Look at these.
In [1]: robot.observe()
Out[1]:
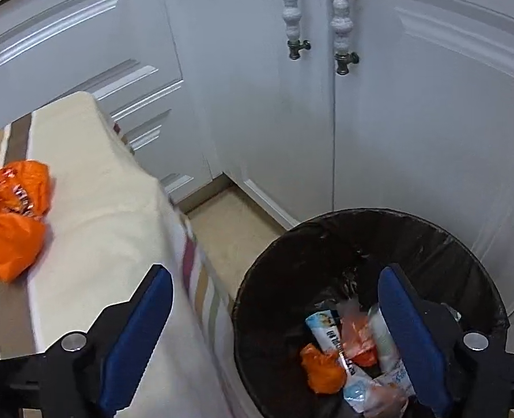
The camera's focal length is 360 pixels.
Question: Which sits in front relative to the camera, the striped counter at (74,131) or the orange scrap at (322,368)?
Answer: striped counter

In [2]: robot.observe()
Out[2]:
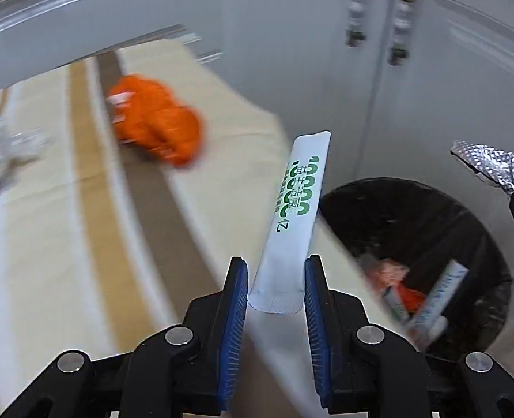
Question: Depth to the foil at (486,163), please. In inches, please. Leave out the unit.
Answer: 6.7

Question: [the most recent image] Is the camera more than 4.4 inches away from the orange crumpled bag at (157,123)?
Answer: Yes

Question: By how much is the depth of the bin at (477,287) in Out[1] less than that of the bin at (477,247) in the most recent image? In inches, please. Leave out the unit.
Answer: 3.3

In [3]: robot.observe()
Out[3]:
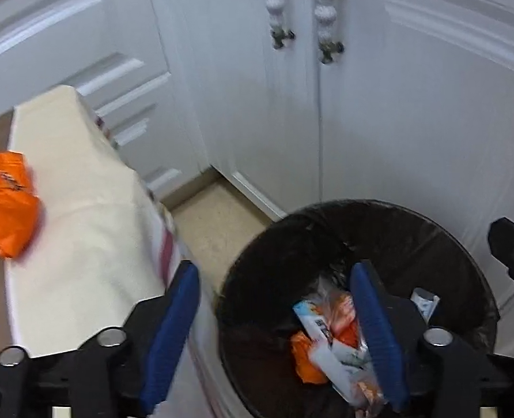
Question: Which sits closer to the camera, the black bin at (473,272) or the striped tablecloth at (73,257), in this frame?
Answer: striped tablecloth

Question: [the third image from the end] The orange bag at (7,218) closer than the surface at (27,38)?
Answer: Yes

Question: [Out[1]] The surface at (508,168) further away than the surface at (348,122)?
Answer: No

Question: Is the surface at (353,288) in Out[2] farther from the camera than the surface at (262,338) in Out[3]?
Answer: No

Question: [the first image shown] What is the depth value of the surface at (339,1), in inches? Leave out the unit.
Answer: 12.0

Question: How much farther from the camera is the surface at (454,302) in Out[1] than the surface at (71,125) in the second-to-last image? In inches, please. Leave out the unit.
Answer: 3.2

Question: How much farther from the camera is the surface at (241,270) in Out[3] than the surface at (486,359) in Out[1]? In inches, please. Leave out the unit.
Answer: 11.8

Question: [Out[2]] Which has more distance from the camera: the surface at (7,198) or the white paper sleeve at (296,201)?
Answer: surface at (7,198)

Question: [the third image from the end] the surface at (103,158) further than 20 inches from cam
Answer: No

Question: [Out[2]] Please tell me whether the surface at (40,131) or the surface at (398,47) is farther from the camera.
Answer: surface at (398,47)

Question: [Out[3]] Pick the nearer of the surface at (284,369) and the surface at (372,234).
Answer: surface at (284,369)

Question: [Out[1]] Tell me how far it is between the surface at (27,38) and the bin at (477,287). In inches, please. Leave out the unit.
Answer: 30.0

